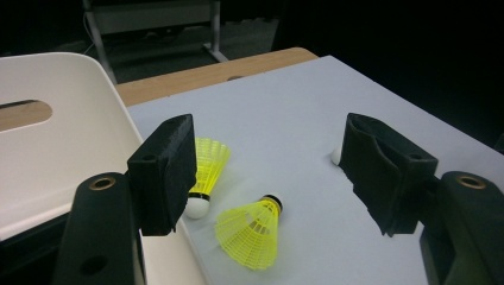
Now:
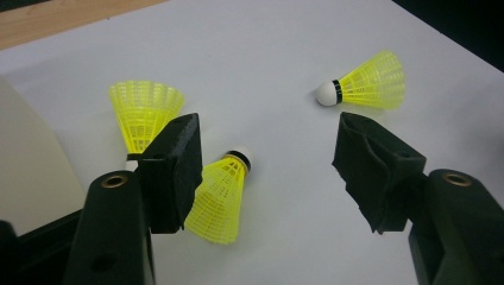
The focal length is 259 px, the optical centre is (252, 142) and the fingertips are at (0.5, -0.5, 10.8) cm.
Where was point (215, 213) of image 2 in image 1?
[254, 245]
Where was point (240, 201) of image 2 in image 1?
[275, 235]
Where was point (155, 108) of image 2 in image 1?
[211, 159]
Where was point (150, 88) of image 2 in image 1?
[209, 144]
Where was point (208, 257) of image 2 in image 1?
[249, 283]
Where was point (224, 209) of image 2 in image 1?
[261, 242]
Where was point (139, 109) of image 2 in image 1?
[200, 159]
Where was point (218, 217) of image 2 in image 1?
[256, 249]
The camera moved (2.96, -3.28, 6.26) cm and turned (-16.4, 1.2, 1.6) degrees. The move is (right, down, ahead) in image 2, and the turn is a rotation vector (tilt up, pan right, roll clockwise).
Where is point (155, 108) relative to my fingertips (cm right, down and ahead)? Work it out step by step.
Match in image 1: (211, 159)
Lens distortion: small
Without the rotation = (211, 159) rotated by (16.4, -1.2, -1.6) degrees = (204, 85)
Shift in x = 204 − 155 = 49 px
Pixels from centre = 204 − 252 = -48 px
Depth = (focal length × move right − pixels from centre × move ahead) ÷ shift = (259 × 2.96 − (-48) × 6.26) ÷ 49 = (766.64 − (-300.48)) ÷ 49 = 1067.12 ÷ 49 = 21.8 cm
Right of the camera = (x − centre x) × depth ÷ focal length = (155 − 252) × 21.8 ÷ 259 = -8.2 cm
Down from the camera = (y − centre y) × depth ÷ focal length = (108 − 142) × 21.8 ÷ 259 = -2.9 cm
Offset = (right, down, depth) − fingertips = (-8.2, -2.9, 21.8) − (0.5, -0.5, 10.8) = (-8.7, -2.4, 11.0) cm
Between the fingers? no
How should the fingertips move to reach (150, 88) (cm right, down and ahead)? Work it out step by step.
Match in image 1: (209, 144)
Lens distortion: small
Without the rotation = (209, 144) rotated by (16.4, -1.2, -1.6) degrees = (201, 69)
Shift in x = 201 − 150 = 51 px
Pixels from centre = 201 − 252 = -51 px
Depth = (focal length × move right − pixels from centre × move ahead) ÷ shift = (259 × 2.96 − (-51) × 6.26) ÷ 51 = (766.64 − (-319.26)) ÷ 51 = 1085.9 ÷ 51 = 21.3 cm
Right of the camera = (x − centre x) × depth ÷ focal length = (150 − 252) × 21.3 ÷ 259 = -8.4 cm
Down from the camera = (y − centre y) × depth ÷ focal length = (88 − 142) × 21.3 ÷ 259 = -4.4 cm
Offset = (right, down, depth) − fingertips = (-8.4, -4.4, 21.3) − (0.5, -0.5, 10.8) = (-8.9, -3.9, 10.5) cm
Between the fingers? no
